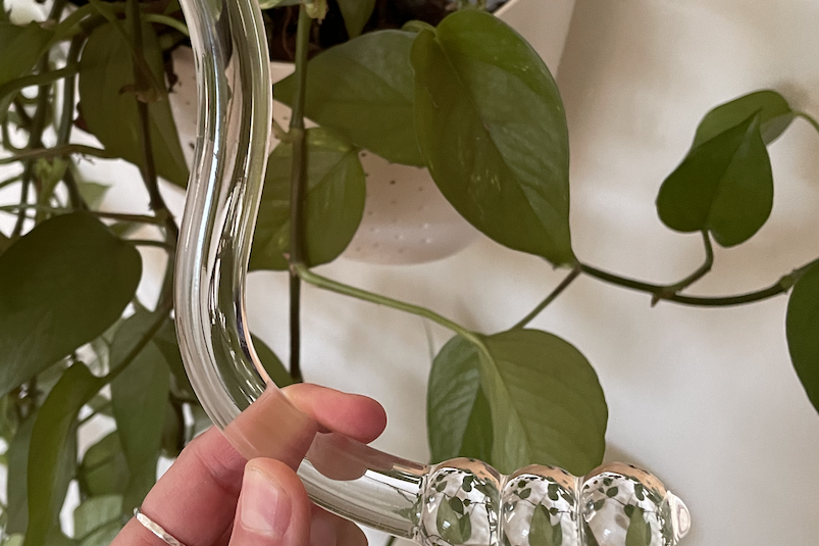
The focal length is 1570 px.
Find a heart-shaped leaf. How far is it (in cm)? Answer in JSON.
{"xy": [493, 133], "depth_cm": 39.1}
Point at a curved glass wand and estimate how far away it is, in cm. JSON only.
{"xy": [232, 202], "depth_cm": 34.4}
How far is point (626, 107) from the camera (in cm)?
49.9
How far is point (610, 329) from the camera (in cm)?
53.4
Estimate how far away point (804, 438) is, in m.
0.499
